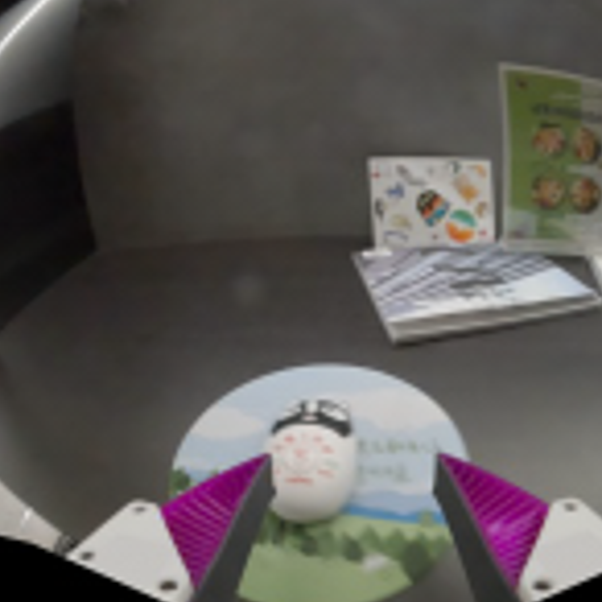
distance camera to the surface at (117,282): 0.629 m
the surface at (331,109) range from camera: 0.557 m
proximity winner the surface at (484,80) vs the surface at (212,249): the surface at (484,80)
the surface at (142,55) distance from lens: 0.574 m
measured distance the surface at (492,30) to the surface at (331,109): 0.324 m
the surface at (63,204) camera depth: 0.709 m
